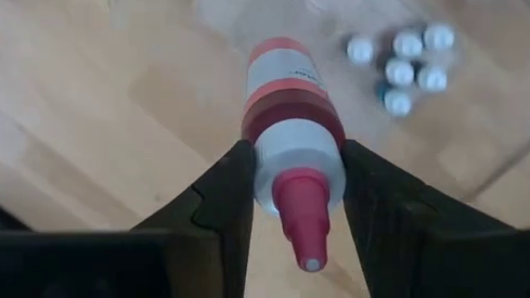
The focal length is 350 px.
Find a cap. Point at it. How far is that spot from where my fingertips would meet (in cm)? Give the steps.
Where the fingertips would meet: pixel (299, 163), depth ~ 10.9 cm
Cap: pixel (300, 184), depth ~ 9.0 cm
Forward = object depth - fingertip depth = 9.0 - 10.9 = -1.9 cm
Right of the fingertips ~ -0.2 cm
Down from the fingertips ~ 0.2 cm
Distance = sqrt(forward**2 + right**2 + down**2) = sqrt((-1.9)**2 + (-0.2)**2 + 0.2**2) = 1.9 cm
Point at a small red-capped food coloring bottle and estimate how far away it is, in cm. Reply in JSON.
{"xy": [291, 124], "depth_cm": 10.3}
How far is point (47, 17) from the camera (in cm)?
29.8
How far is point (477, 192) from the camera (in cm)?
31.7
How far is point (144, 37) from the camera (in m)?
0.298
